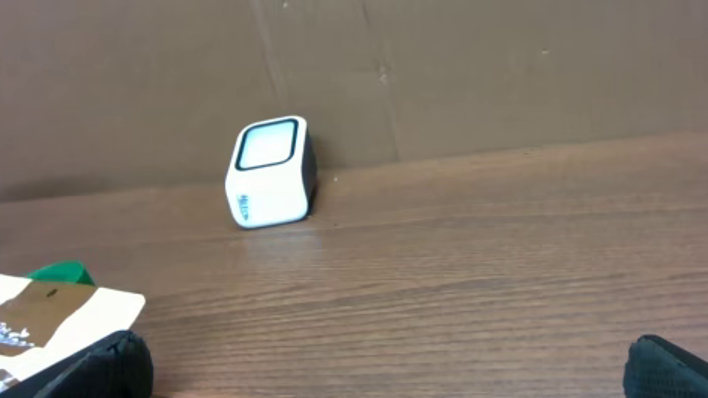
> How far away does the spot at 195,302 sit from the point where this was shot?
18.8 inches
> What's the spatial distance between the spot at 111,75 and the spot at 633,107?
27.6 inches
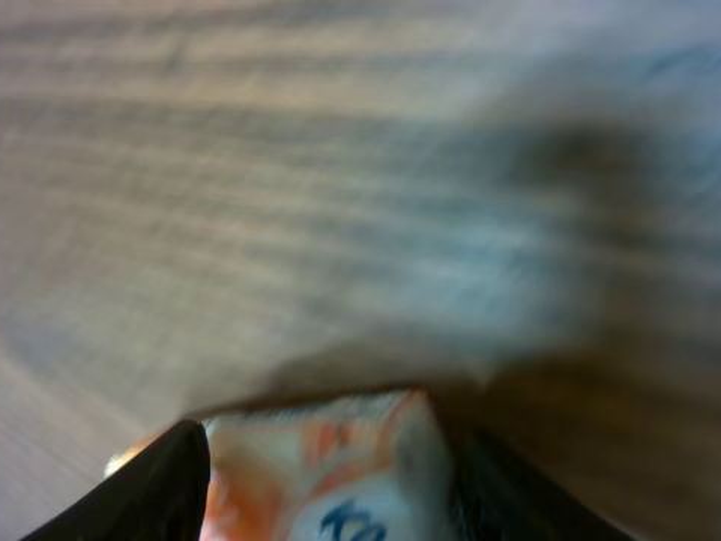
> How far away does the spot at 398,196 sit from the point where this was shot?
3.9 inches
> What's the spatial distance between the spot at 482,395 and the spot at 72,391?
4.9 inches
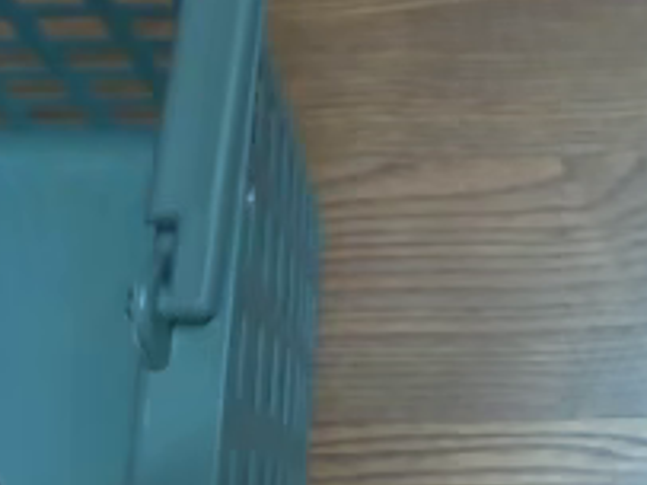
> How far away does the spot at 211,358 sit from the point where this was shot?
8.9 inches
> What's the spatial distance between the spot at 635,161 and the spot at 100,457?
10.7 inches
